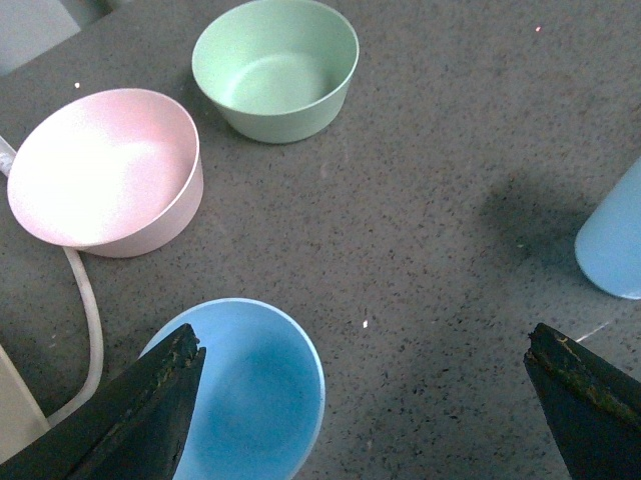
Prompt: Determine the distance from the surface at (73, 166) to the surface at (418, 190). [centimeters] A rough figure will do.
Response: 24 cm

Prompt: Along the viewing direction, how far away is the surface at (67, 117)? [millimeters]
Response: 267 mm

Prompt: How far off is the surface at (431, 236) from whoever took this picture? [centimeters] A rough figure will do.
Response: 26 cm

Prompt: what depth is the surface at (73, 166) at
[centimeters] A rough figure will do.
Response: 28 cm

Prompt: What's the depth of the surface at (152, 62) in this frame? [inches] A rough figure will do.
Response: 14 in

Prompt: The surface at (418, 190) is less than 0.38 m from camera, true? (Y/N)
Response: Y

